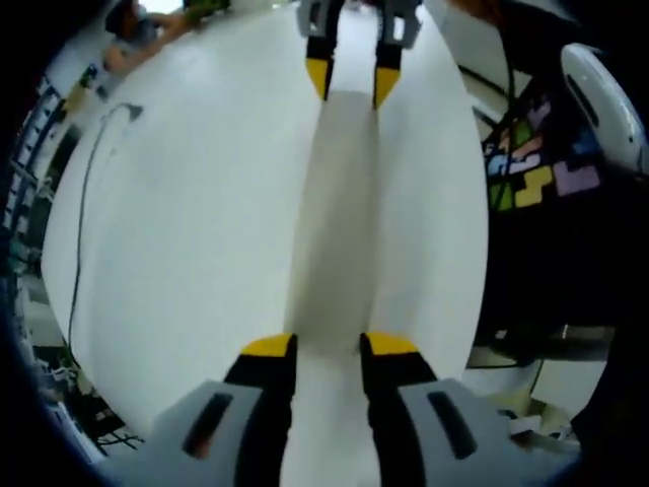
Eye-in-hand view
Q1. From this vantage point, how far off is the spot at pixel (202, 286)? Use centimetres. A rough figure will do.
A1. 16

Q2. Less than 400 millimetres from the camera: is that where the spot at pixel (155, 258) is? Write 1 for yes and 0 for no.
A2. 1

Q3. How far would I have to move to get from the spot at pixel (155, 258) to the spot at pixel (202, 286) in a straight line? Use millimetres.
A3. 73

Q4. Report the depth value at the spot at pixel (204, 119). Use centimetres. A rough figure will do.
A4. 21

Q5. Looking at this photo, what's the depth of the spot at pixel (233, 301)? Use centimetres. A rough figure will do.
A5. 16

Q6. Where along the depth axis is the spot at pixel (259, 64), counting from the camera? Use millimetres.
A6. 237

